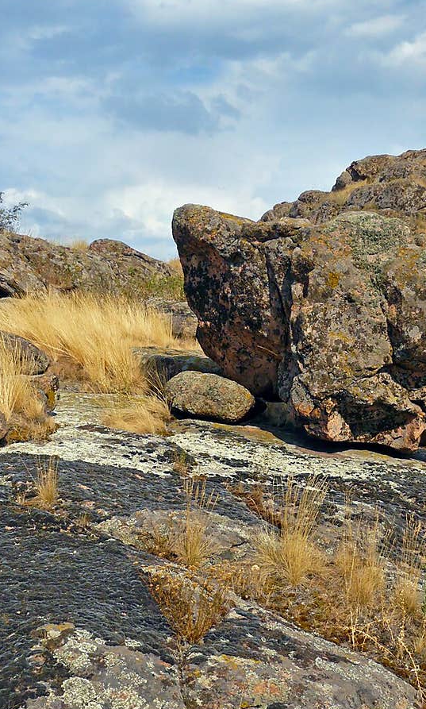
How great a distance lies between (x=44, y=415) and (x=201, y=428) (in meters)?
1.62

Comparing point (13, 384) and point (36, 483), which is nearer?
point (36, 483)

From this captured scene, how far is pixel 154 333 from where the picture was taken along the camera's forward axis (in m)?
11.1

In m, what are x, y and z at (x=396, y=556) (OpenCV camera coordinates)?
(1.33, 1.46, 4.67)

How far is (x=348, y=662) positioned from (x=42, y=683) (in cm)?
155

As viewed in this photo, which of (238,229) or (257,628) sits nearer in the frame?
(257,628)

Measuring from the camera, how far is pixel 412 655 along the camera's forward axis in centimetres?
360

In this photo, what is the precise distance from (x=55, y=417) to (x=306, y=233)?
3.27 meters

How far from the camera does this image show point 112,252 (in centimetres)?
1801

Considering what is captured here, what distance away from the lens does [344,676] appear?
129 inches

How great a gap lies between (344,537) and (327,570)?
0.52m

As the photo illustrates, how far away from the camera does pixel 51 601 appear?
11.8 ft

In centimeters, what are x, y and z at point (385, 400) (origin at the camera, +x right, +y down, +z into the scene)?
(170, 45, 644)

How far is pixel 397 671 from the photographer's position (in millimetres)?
3464

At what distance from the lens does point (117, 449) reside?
623 cm

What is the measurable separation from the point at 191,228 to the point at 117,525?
4.12 m

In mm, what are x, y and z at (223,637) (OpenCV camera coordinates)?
(55, 1498, 3463)

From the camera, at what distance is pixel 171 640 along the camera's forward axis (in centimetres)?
340

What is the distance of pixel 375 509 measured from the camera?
216 inches

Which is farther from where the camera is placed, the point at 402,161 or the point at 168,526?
the point at 402,161

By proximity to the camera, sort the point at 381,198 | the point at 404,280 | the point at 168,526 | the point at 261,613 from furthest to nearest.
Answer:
1. the point at 381,198
2. the point at 404,280
3. the point at 168,526
4. the point at 261,613

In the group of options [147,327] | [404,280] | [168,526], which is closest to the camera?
[168,526]

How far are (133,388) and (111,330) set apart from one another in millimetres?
1486
